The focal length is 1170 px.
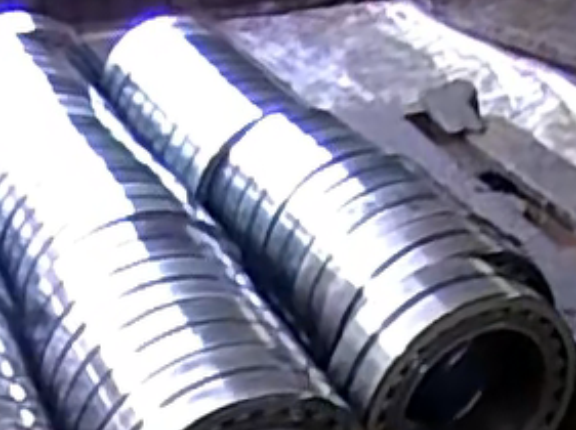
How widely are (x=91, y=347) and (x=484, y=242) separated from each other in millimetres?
348

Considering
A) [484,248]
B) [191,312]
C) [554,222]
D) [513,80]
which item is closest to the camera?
[191,312]

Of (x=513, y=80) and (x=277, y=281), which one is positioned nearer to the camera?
(x=277, y=281)

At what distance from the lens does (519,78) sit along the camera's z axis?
2.16 meters

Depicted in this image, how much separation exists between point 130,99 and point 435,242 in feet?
1.99

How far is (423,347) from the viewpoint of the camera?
90.3 cm

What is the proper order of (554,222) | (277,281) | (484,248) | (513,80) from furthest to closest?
(513,80), (554,222), (277,281), (484,248)

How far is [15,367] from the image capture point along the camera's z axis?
3.044 feet

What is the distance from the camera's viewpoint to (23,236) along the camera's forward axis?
3.797 feet

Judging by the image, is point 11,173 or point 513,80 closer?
point 11,173

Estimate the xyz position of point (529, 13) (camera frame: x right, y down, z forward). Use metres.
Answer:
(0.557, -0.465, 2.700)

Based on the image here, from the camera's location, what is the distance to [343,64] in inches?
90.28

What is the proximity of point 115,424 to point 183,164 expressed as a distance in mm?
507

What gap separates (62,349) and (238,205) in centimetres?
31.1

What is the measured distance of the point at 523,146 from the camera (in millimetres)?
1638

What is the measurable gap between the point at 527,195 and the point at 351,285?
1.897 feet

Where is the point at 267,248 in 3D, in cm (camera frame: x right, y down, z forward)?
(-2.0, 3.3, 114.4)

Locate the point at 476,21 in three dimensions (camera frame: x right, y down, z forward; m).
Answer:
(0.407, -0.418, 2.533)

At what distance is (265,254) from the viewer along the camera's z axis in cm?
114.5

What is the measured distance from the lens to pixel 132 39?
4.964 ft

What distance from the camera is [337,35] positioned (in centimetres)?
242.6

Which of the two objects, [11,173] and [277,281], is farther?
[11,173]

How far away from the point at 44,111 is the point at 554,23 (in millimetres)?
1629
